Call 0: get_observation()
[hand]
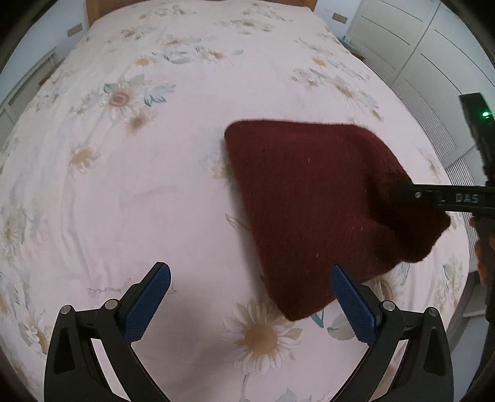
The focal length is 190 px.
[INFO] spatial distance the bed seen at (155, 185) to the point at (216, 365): 0.229 m
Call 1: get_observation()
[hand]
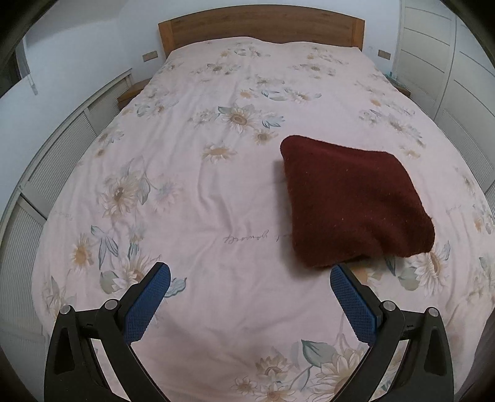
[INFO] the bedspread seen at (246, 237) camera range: 0.293 m
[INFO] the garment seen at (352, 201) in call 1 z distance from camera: 0.235 m
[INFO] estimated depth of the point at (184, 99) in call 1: 0.605 m
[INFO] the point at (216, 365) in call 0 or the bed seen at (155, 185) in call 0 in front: the point at (216, 365) in call 0
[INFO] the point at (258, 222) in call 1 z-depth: 0.304 m
